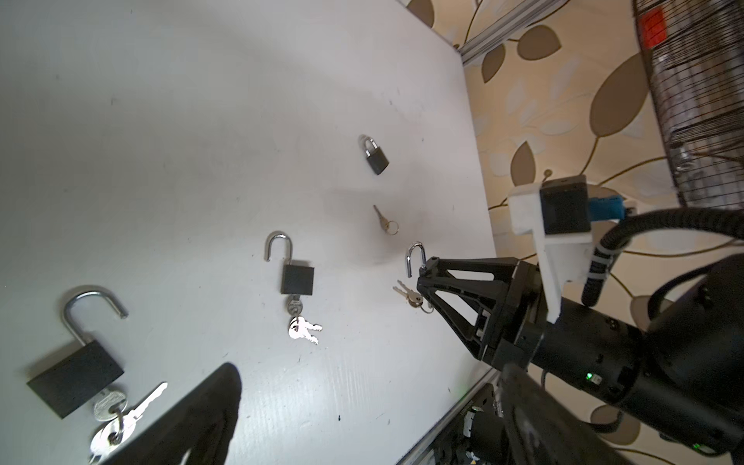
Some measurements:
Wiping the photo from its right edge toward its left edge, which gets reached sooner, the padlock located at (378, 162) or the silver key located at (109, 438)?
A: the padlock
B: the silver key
A: the padlock
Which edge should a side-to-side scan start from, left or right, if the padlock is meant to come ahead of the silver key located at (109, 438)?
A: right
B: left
A: right
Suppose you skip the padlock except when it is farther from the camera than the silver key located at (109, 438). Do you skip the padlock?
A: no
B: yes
A: no
